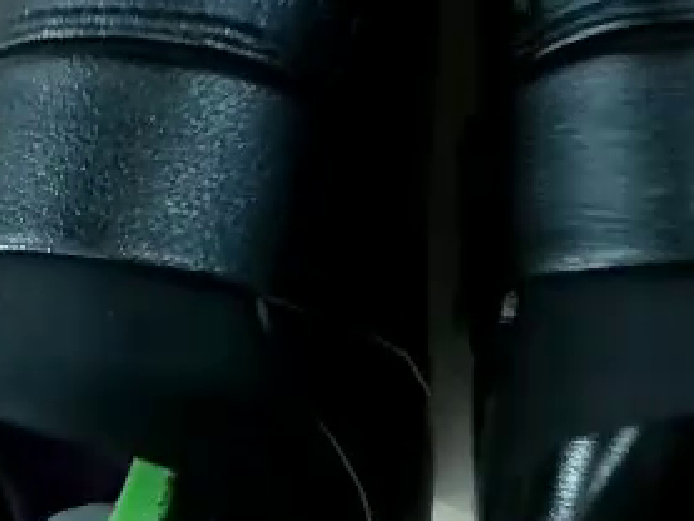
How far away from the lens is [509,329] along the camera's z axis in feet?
0.33

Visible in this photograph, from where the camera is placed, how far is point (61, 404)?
0.09 metres

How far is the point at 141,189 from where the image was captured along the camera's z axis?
0.09m

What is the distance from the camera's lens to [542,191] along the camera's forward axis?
0.311 feet

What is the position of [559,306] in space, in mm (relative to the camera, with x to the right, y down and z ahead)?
(22, 5, 92)

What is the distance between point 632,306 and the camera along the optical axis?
0.09 meters

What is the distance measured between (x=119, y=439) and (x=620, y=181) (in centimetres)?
5.7

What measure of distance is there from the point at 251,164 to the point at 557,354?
0.04 meters

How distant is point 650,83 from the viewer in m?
0.09

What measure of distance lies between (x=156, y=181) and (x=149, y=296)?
1.2cm

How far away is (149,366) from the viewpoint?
8.9 centimetres

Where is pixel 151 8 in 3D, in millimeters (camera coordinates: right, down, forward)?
(-22, -28, 97)

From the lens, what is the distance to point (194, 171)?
0.09m

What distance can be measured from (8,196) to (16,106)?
1.0cm

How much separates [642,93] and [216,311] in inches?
1.92

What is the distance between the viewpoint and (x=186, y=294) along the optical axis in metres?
0.09

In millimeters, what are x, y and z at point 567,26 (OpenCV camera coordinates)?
(24, -26, 95)
